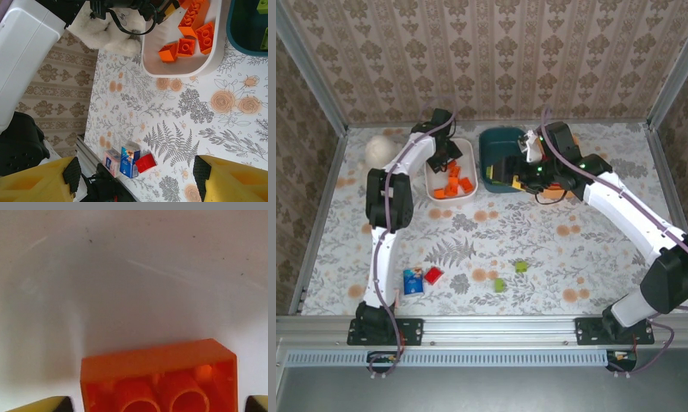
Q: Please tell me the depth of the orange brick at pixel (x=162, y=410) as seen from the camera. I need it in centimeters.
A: 9.3 centimeters
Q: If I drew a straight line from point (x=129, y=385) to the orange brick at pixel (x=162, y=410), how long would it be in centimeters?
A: 1.4 centimeters
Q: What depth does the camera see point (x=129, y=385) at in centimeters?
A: 9.1 centimeters
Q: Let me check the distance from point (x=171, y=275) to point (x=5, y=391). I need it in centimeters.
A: 6.7 centimeters
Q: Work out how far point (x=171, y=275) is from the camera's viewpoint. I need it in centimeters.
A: 10.1 centimeters
